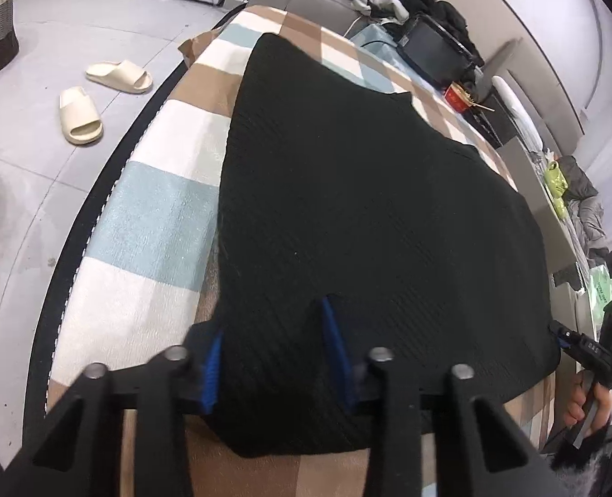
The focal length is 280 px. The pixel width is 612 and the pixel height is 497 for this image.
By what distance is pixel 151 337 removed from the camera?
0.386ft

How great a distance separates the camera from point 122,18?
0.876 meters

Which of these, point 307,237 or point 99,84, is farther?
point 99,84

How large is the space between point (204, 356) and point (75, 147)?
89.3cm

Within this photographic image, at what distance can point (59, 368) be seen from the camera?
86 mm

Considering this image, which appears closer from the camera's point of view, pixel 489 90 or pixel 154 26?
pixel 154 26

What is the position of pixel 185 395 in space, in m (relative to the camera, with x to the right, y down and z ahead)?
(-0.032, 0.041, 0.064)

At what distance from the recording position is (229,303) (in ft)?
0.385

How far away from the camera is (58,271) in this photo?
466 mm

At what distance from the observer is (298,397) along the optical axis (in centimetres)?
11.5

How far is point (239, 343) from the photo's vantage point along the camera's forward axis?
11.2cm

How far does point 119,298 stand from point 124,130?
2.746 feet

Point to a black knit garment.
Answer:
(359, 198)

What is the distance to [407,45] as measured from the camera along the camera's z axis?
2.759 ft

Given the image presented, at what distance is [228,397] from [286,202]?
108mm

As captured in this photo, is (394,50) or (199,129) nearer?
(199,129)

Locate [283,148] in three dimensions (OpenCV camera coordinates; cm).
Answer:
(-1.4, -6.6, 17.5)

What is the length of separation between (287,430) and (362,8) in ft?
5.557
